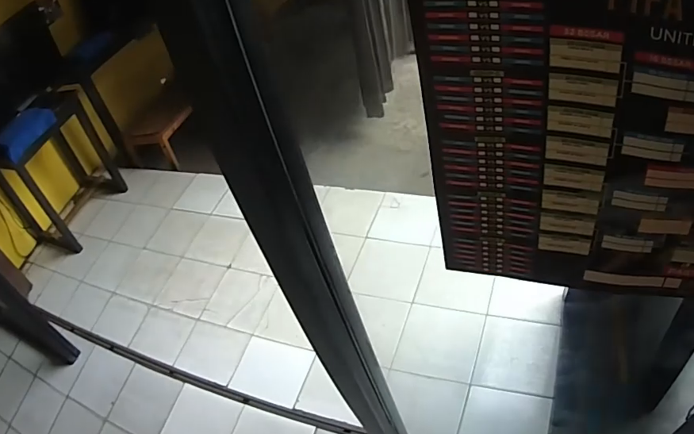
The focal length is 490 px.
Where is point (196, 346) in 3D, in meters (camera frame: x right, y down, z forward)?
(-0.664, 0.554, 2.001)

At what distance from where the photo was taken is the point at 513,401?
1553 millimetres

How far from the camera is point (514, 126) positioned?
1.064 ft

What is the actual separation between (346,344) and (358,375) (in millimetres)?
89

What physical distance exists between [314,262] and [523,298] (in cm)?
159.1

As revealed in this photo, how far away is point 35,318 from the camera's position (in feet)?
6.769

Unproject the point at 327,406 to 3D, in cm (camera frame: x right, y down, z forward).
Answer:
(-8.2, 69.8, 171.8)

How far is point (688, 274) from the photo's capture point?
0.355 meters

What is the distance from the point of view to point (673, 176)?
0.293 meters

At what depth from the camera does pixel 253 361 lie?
1.919 metres

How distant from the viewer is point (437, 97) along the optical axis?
330mm

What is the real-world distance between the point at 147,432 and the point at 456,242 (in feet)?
5.800

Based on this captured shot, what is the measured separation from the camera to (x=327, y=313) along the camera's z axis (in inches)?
23.78

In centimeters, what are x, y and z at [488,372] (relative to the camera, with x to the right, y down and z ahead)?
(49.7, 55.8, 163.6)

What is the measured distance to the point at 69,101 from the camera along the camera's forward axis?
8.886 ft
